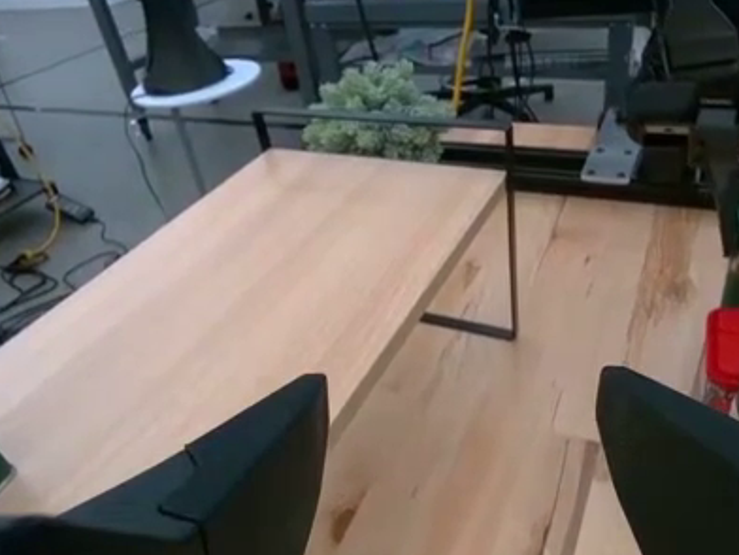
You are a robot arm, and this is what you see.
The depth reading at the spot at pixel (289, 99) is 3.12 m.
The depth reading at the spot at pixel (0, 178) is 2.75 m.
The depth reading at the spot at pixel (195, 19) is 1.89 m.
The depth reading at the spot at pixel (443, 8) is 2.20 m.
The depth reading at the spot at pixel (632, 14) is 0.92 m.
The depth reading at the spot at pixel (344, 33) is 2.52 m.
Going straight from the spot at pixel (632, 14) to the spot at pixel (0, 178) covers 2.71 m.
